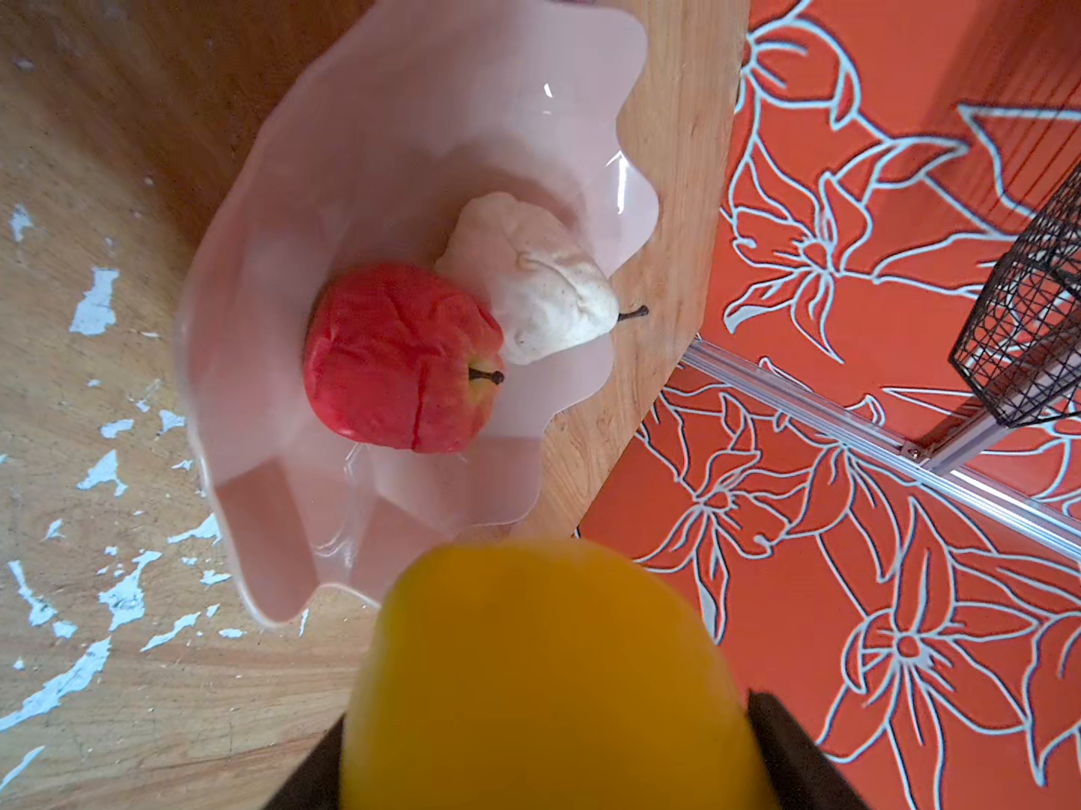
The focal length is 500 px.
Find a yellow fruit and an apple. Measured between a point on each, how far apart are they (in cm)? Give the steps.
Yellow fruit: pixel (553, 765), depth ~ 6.3 cm
Apple: pixel (403, 338), depth ~ 17.3 cm
Difference in the image plane ~ 8.7 cm
Depth difference = 17.3 - 6.3 = 11.0 cm
Distance = sqrt(difference in the image plane**2 + depth difference**2) = sqrt(8.7**2 + 11.0**2) = 14.0 cm
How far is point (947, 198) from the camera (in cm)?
46.3
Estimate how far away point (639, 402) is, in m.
0.72
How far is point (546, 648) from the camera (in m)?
0.07
